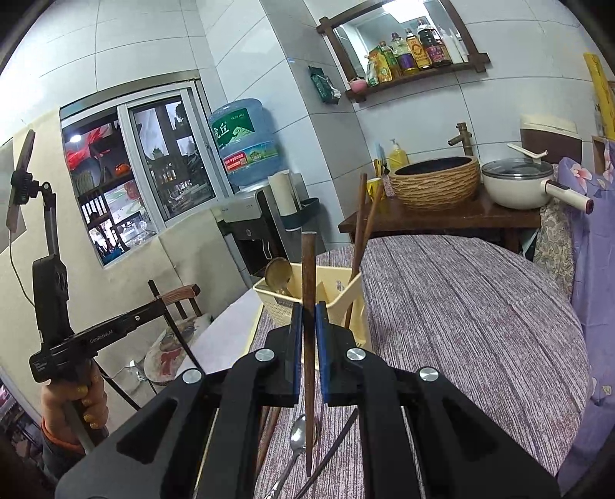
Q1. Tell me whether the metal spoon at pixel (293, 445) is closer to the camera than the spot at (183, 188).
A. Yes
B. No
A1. A. Yes

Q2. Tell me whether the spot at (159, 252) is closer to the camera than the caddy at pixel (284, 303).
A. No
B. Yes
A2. A. No

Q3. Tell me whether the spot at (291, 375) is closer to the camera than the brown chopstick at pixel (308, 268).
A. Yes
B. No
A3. A. Yes

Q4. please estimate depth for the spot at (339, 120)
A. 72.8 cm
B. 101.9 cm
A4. B. 101.9 cm

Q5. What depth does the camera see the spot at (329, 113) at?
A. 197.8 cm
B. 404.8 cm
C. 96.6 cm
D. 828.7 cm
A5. C. 96.6 cm

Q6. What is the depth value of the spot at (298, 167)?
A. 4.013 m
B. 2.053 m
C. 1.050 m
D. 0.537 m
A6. C. 1.050 m

